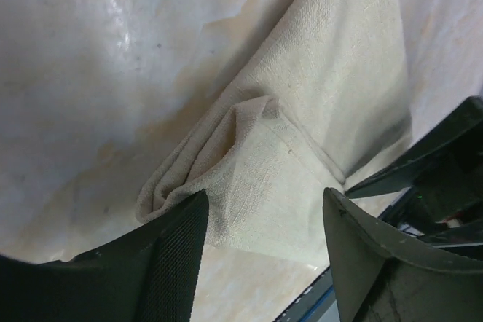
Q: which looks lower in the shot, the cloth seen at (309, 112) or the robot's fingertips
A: the robot's fingertips
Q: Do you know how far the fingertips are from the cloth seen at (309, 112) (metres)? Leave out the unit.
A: 0.065
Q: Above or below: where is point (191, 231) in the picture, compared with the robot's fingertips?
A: below
